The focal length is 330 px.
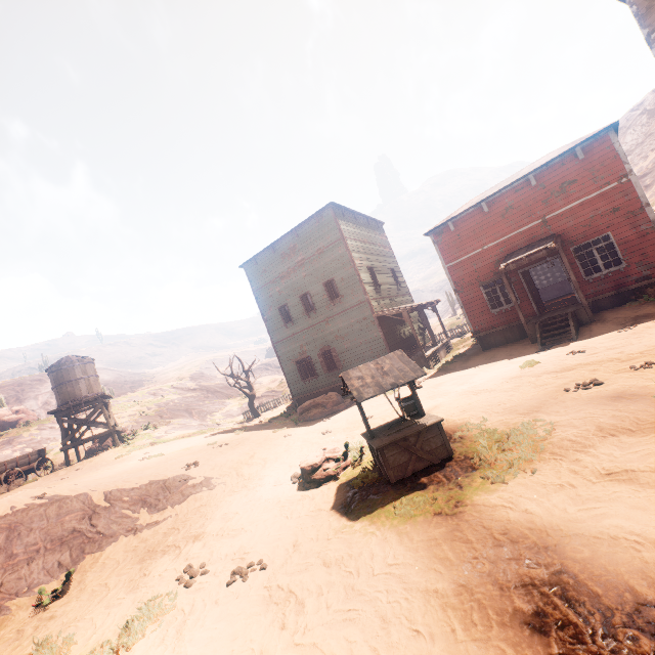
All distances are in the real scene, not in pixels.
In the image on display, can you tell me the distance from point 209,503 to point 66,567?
3533 millimetres

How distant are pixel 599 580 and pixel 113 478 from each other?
541 inches

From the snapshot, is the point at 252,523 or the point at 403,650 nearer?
the point at 403,650

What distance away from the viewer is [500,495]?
4809 millimetres

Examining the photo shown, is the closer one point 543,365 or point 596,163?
point 543,365

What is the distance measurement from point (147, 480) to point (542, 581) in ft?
38.2

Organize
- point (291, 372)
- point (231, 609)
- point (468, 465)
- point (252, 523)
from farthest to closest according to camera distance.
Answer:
point (291, 372) → point (252, 523) → point (468, 465) → point (231, 609)

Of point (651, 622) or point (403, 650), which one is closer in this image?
point (651, 622)

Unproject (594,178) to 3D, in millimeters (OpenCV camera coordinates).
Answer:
(10882, -6078, 13367)

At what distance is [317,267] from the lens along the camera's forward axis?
20.4 meters

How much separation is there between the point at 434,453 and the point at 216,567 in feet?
15.2

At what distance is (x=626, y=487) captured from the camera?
4.02 meters

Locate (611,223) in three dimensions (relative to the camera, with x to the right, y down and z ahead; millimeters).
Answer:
(11517, -4213, 13281)

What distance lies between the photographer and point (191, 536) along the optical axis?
7.89 metres

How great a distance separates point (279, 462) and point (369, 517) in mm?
6008

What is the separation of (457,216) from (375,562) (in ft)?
54.3

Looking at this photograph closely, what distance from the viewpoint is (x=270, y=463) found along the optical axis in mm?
11188

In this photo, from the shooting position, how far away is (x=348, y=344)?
65.6 ft

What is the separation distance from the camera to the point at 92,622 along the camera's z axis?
5.73m

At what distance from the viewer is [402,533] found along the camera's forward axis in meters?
4.82

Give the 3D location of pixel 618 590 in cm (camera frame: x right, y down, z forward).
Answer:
(257, 231, 289)

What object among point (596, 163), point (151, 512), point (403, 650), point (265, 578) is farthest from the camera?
point (596, 163)

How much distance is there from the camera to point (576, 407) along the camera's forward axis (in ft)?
21.2
